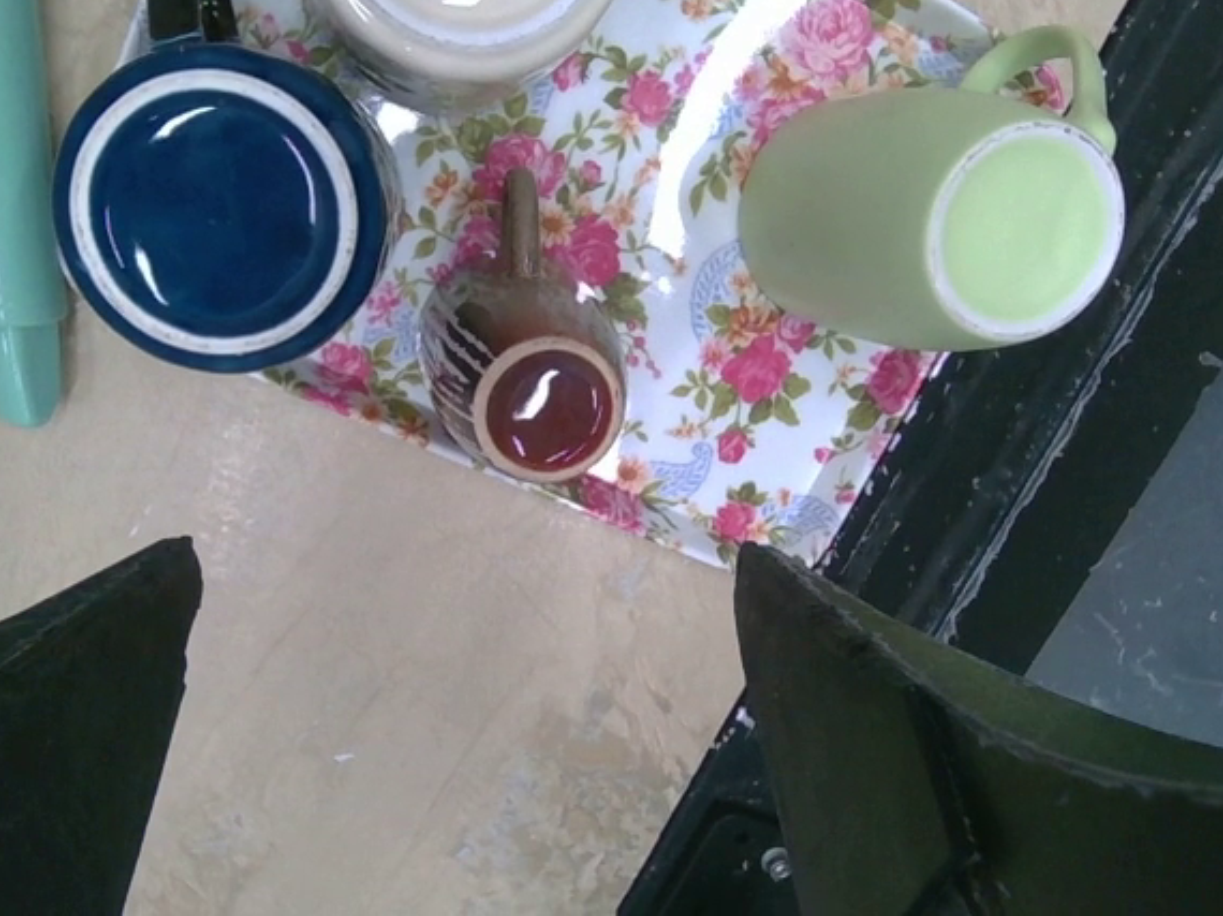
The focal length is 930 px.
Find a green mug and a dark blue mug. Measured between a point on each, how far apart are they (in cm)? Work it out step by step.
Green mug: at (923, 209), depth ≈ 23.4 cm
Dark blue mug: at (219, 204), depth ≈ 22.6 cm
Offset across the image ≈ 17.7 cm
Depth offset = 23.4 - 22.6 = 0.8 cm
Distance = √(offset across the image² + depth offset²) = √(17.7² + 0.8²) = 17.7 cm
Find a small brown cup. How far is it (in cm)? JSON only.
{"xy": [537, 391], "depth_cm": 24.5}
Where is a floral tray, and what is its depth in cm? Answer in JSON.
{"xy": [666, 518], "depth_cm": 35.0}
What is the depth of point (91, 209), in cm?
22.3
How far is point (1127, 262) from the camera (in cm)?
35.1
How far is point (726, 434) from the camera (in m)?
0.350
